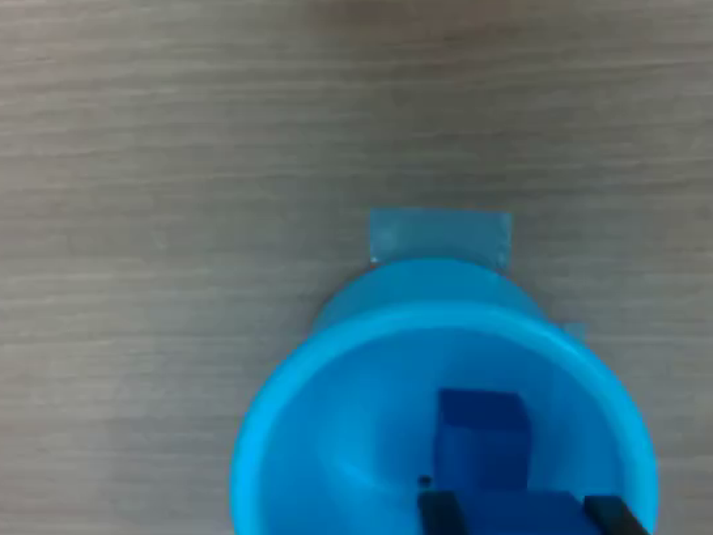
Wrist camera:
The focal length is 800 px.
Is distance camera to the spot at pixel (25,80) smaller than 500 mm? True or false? True.
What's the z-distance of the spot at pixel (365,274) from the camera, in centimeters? 25.1 cm.
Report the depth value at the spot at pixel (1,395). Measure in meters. 0.273 m.
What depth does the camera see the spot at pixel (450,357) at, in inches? 10.0 in.
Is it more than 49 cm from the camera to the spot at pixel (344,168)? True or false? False.
